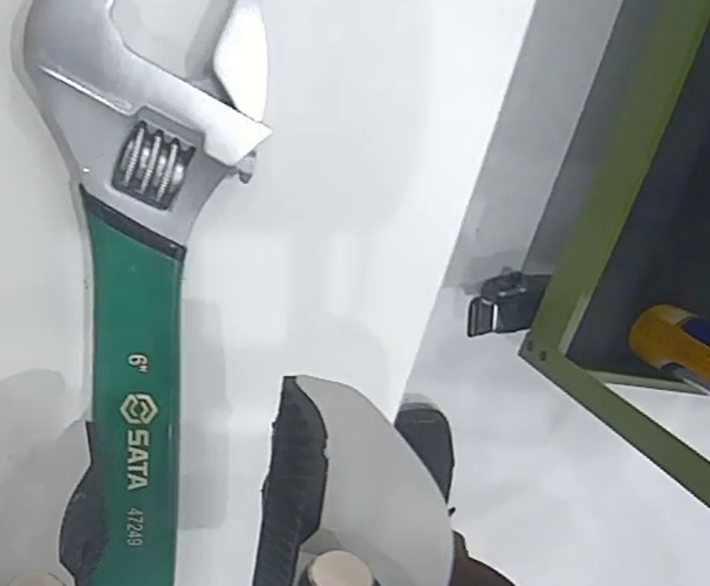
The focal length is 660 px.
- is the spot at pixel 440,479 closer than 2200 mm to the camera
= yep
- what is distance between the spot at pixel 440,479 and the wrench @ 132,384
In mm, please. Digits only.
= 827
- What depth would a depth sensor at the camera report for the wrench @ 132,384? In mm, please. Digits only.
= 130
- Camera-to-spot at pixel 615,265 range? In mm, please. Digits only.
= 779
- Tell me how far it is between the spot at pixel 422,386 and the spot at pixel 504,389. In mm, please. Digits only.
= 120
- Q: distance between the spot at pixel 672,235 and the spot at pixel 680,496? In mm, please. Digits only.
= 541
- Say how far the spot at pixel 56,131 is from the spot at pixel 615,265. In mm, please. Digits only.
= 736
